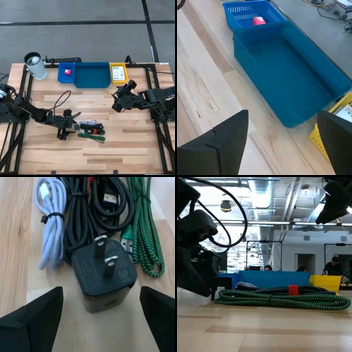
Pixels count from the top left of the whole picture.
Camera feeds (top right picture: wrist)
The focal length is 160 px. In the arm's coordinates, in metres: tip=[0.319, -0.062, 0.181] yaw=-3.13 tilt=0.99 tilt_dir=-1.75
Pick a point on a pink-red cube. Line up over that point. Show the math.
Pink-red cube: at (258, 20)
Where the gripper would land: (240, 163)
Offset right in the picture ~ 0.008 m
Offset up in the picture ~ 0.371 m
Picture right, in the arm's axes = (cos(yaw), sin(yaw)) = (cos(-3.13), sin(-3.13)) = (-1.000, -0.012)
Picture up, in the arm's axes = (-sin(yaw), cos(yaw)) = (0.012, -1.000)
Move = offset right * picture right + offset up * picture up = 0.008 * (-1.000, -0.012) + 0.371 * (0.012, -1.000) = (-0.004, -0.371) m
Goal = tip + move = (0.319, -0.062) + (-0.004, -0.371) = (0.315, -0.433) m
Distance to move = sqrt((-0.004)**2 + (-0.371)**2) = 0.371 m
Lined up already (within 0.02 m)? 0.371 >= 0.02, so no
